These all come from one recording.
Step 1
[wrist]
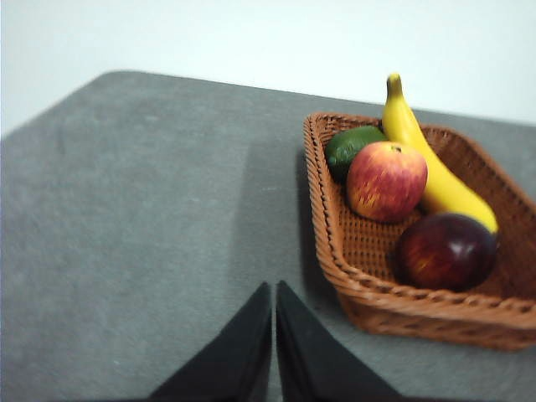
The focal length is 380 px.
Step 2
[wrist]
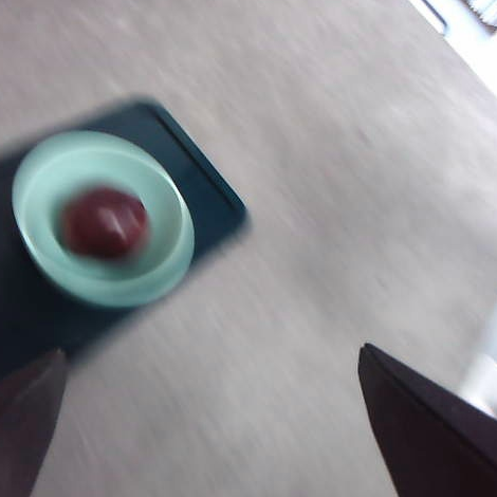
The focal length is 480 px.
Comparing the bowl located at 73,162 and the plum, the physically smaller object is the plum.
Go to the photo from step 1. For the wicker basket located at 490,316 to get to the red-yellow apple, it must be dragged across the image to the left.
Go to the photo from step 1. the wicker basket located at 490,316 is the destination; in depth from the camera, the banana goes closer
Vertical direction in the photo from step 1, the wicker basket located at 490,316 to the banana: up.
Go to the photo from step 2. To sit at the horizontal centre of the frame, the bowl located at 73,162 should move right.
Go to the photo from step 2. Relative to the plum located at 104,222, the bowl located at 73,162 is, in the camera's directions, 1.1 in left, 1.8 in up and 0.6 in forward.
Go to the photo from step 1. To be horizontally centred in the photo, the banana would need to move left.
